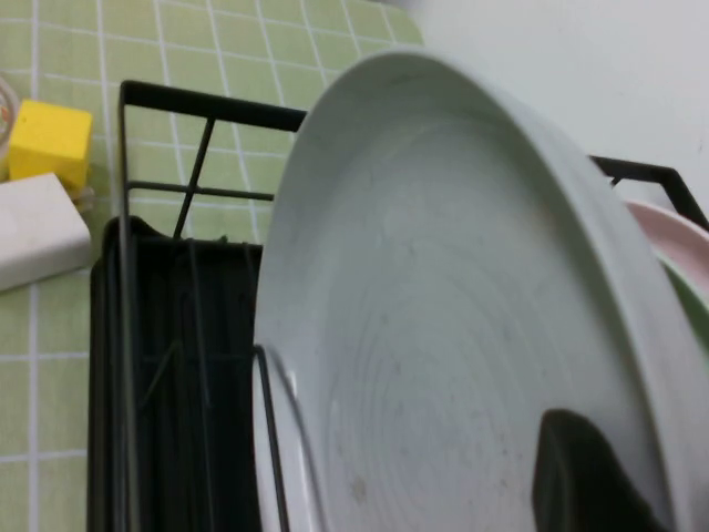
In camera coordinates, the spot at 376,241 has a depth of 23 cm.
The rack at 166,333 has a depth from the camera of 33 cm.
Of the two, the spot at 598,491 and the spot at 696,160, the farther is the spot at 696,160.
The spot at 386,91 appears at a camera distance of 20 cm.
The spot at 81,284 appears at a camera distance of 35 cm.
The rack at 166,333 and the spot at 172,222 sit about 9 cm from each other.
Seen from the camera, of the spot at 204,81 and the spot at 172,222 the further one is the spot at 204,81.
